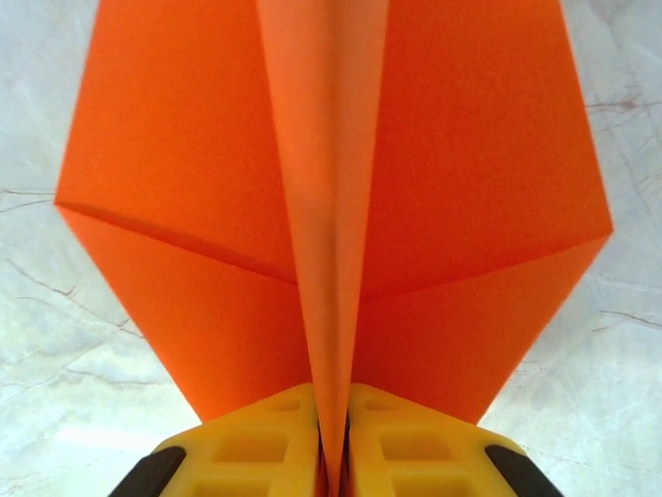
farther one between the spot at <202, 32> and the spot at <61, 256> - The spot at <61, 256>.
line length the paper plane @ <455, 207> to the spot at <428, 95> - 2.3 centimeters.
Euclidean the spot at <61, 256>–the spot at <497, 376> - 10.6 centimeters.
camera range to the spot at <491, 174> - 8.1 centimeters.
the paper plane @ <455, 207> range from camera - 8.3 centimeters.
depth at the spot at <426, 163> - 8.1 centimeters.
